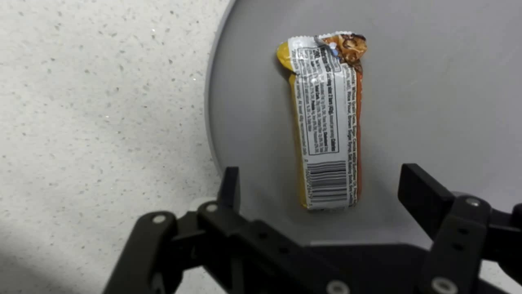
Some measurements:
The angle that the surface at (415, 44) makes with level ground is 1°.
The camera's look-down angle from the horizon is 67°.
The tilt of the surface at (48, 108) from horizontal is 0°.
